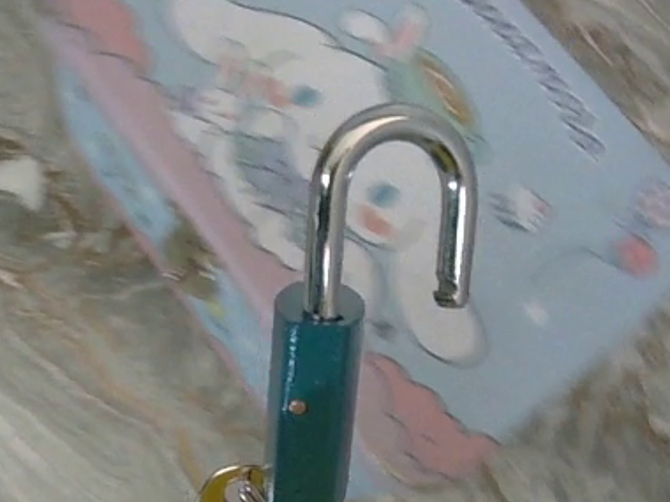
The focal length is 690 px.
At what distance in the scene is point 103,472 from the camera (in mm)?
207

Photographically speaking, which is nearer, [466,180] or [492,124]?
[466,180]

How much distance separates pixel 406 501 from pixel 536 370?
8.3cm

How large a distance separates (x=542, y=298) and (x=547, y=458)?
0.095 metres

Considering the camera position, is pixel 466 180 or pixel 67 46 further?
pixel 67 46

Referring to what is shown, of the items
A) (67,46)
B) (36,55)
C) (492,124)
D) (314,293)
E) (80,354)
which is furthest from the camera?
(36,55)

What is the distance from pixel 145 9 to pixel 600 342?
147 millimetres

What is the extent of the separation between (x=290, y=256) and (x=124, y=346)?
88 mm

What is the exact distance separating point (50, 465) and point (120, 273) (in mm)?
67

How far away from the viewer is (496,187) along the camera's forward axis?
0.620 ft

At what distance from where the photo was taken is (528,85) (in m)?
0.207

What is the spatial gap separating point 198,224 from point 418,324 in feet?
0.191

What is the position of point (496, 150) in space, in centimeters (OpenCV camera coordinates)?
(4.4, -2.7, 19.4)

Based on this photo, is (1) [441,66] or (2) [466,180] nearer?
(2) [466,180]

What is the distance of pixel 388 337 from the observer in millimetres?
164

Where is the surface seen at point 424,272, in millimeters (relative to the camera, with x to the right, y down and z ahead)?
(22, 5, 173)

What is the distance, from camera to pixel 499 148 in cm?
19.5

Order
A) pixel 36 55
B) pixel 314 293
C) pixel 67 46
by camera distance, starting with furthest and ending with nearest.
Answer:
pixel 36 55 > pixel 67 46 > pixel 314 293

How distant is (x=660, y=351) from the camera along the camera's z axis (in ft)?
0.906

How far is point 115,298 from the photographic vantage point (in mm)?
229

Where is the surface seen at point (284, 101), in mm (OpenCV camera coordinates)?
(-14, -39, 185)

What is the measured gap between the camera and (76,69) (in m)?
0.173

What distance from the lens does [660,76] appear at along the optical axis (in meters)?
0.334
